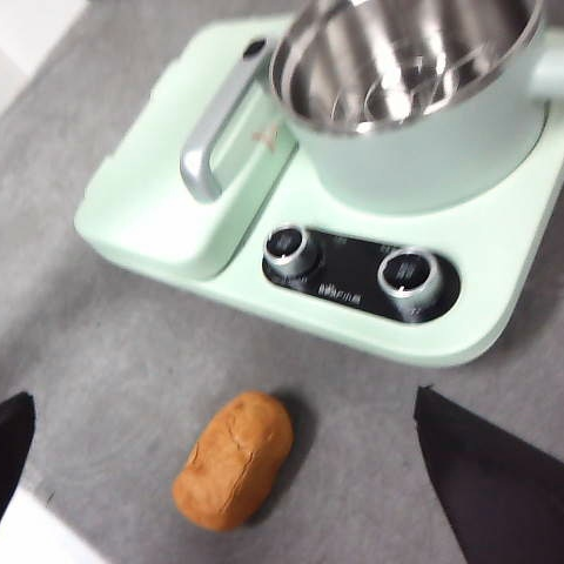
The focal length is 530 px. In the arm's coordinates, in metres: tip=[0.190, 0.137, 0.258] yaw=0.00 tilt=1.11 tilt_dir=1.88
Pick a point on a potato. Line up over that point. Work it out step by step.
Potato: at (223, 482)
Spot straight below the gripper: below the picture
Gap right in the picture ~ -0.111 m
Gap up in the picture ~ 0.048 m
Picture right, in the arm's axes = (cos(yaw), sin(yaw)) = (cos(0.00), sin(0.00)) = (1.000, 0.000)
Picture up, in the arm's axes = (-sin(yaw), cos(yaw)) = (0.000, 1.000)
Move = gap right * picture right + gap up * picture up = -0.111 * (1.000, 0.000) + 0.048 * (0.000, 1.000) = (-0.111, 0.048) m
Target = tip + move = (0.190, 0.137) + (-0.111, 0.048) = (0.079, 0.185) m
Distance to move = sqrt((-0.111)**2 + 0.048**2) = 0.121 m
Already lined up (within 0.02 m)? 0.121 >= 0.02, so no
